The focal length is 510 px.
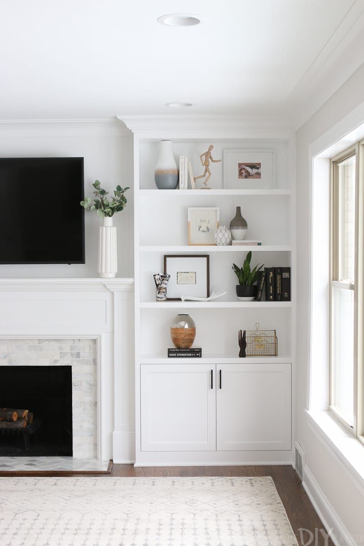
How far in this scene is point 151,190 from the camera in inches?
149

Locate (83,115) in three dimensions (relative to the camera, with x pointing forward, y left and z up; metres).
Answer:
(3.61, 0.69, 1.11)

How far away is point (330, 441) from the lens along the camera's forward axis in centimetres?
270

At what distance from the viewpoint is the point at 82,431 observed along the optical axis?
3.87 meters

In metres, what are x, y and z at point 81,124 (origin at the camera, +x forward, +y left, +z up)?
(3.82, 0.74, 1.11)

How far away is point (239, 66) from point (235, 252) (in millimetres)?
1633

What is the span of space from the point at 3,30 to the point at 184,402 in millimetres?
2646

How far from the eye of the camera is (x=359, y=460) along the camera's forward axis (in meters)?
2.42

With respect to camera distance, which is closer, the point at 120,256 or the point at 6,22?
the point at 6,22

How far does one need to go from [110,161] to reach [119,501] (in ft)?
7.87

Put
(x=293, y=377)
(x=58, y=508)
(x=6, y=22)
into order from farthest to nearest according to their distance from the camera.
(x=293, y=377) → (x=58, y=508) → (x=6, y=22)

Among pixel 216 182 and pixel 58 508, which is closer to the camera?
pixel 58 508

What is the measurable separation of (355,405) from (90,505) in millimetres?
1681

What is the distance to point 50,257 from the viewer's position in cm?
383

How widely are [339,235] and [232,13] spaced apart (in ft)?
4.93

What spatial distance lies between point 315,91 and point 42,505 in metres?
2.96

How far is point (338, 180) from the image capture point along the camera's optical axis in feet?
10.1

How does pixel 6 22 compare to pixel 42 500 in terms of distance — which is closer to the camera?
pixel 6 22

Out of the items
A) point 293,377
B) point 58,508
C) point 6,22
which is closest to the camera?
point 6,22

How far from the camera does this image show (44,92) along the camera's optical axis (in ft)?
10.1

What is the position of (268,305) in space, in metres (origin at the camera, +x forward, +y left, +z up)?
(3.77, -0.64, -0.24)

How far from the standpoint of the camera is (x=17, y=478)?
353 centimetres

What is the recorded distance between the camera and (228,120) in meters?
3.68
